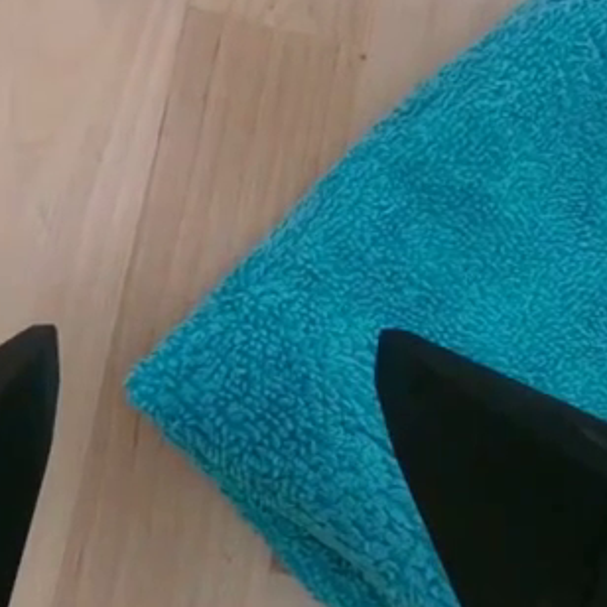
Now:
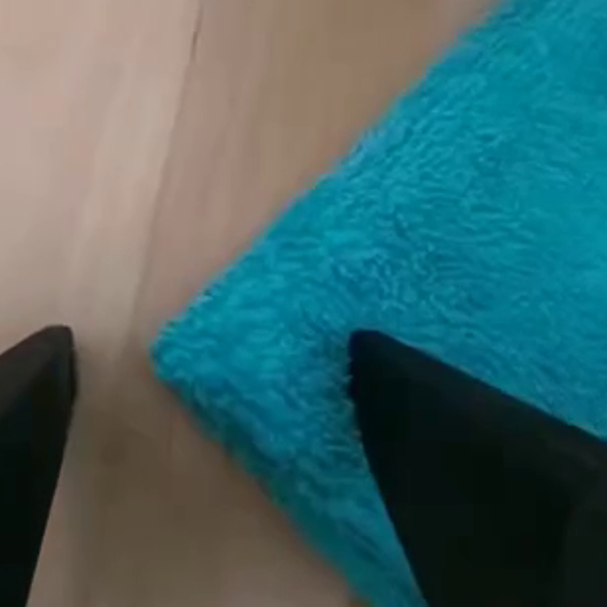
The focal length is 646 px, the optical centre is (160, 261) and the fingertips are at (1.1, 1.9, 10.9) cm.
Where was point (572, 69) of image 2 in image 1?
[453, 151]
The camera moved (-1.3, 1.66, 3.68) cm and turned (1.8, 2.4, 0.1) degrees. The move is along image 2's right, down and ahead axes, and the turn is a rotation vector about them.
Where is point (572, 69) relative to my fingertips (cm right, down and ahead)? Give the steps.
In image 1: (453, 151)
Lens distortion: small
Without the rotation = (453, 151) rotated by (-1.8, -2.4, -0.1) degrees = (419, 173)
Shift in x = 419 - 572 = -153 px
Pixels from centre = 419 - 160 = 259 px
Depth = (focal length * move right - pixels from centre * move ahead) / shift = (646 * (-1.3) - 259 * 3.68) / (-153) = (-839.8 - 953.12) / (-153) = -1792.92 / (-153) = 11.7 cm
Right of the camera = (x - centre x) * depth / focal length = (572 - 160) * 11.7 / 646 = 7.5 cm
Down from the camera = (y - centre y) * depth / focal length = (69 - 261) * 11.7 / 646 = -3.5 cm
Offset = (right, down, depth) - fingertips = (7.5, -3.5, 11.7) - (1.1, 1.9, 10.9) = (6.4, -5.4, 0.8) cm
Between the fingers? no
